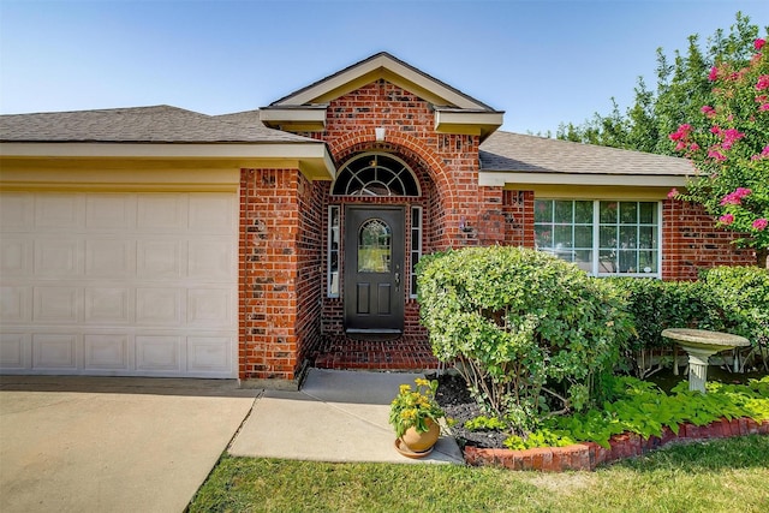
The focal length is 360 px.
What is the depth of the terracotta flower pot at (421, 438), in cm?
308.8
